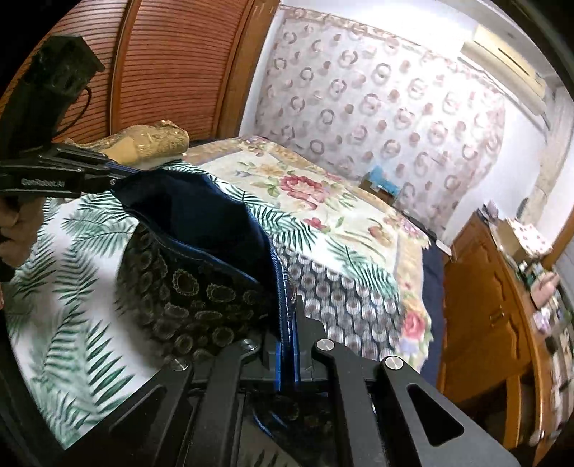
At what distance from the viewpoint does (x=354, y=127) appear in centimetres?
169.2

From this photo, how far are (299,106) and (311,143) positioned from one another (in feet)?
1.292

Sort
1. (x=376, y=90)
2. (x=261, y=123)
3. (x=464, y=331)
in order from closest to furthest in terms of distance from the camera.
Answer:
1. (x=464, y=331)
2. (x=376, y=90)
3. (x=261, y=123)

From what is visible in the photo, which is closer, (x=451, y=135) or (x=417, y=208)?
(x=451, y=135)

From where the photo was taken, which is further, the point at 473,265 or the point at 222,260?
the point at 473,265

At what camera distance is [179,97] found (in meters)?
0.862

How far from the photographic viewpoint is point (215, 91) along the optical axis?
1036mm

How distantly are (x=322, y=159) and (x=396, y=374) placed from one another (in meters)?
2.124

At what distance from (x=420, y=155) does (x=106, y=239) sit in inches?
80.80

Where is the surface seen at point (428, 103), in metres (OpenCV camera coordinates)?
(1.177, -1.168, 1.266)

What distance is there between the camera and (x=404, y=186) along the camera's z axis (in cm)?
172.1

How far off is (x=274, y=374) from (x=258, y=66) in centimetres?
246.9

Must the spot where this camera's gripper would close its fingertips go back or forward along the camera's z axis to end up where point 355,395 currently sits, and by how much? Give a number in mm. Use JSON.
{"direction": "back", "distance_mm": 75}

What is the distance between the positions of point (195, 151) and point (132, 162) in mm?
783

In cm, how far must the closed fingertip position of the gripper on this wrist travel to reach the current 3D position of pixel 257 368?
6.0

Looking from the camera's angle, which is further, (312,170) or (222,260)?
(312,170)

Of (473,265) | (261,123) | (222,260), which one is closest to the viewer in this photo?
(222,260)

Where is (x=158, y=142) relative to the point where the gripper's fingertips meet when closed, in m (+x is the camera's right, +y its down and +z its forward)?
(-0.251, -0.239, 0.221)

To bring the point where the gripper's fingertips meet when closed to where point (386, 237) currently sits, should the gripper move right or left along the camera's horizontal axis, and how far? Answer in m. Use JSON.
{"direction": "right", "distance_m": 0.498}

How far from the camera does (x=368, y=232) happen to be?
3.244 ft

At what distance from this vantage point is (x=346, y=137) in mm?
1772

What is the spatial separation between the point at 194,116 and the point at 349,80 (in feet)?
4.436

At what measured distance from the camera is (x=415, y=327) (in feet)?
2.134

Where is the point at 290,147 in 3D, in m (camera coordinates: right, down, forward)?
(0.049, -0.969, 2.064)

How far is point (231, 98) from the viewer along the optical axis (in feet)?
3.953

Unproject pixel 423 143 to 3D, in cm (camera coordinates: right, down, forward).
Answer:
(116.5, -85.6, 146.6)

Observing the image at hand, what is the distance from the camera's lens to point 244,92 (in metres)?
1.826
